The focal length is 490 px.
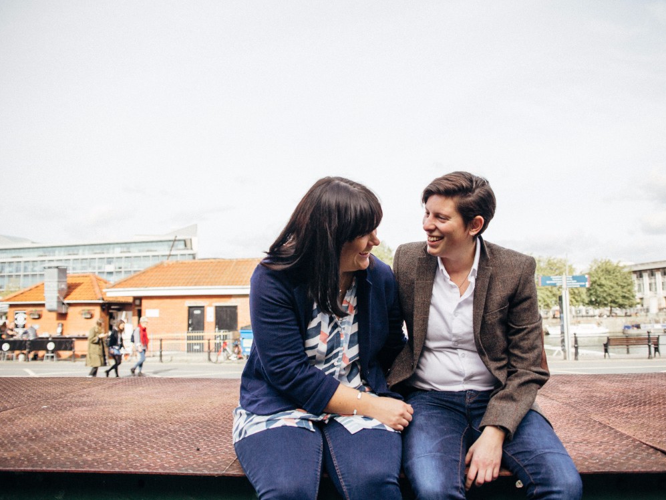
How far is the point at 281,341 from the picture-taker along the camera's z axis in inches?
75.1

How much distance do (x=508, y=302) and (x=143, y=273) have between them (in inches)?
1118

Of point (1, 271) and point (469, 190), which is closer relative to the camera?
point (469, 190)

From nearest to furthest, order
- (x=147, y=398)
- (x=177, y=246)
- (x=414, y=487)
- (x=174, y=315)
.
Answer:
1. (x=414, y=487)
2. (x=147, y=398)
3. (x=174, y=315)
4. (x=177, y=246)

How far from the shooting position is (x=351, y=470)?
164 centimetres

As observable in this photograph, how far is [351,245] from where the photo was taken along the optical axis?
1.97m

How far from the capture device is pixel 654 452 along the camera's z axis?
182 centimetres

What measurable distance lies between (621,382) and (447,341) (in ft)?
7.55

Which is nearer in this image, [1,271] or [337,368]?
[337,368]

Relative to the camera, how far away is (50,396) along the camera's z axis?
349 centimetres

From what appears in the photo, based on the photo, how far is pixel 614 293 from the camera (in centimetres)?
5905

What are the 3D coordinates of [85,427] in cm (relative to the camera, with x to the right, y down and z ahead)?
(-125, 90, 252)

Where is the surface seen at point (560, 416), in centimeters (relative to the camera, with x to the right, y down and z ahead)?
(124, 91, 258)

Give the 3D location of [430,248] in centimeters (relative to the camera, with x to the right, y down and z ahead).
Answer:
(46, -1, 224)

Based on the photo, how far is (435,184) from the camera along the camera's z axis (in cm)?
222

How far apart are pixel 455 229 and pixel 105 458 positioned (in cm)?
172

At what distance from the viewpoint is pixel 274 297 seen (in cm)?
193

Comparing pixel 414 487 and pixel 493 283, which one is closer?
pixel 414 487

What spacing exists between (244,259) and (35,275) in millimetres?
67888

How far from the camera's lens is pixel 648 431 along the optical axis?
7.08 feet

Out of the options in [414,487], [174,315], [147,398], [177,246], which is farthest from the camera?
[177,246]

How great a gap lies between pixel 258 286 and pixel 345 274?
39 centimetres

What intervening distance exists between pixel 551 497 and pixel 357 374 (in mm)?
869
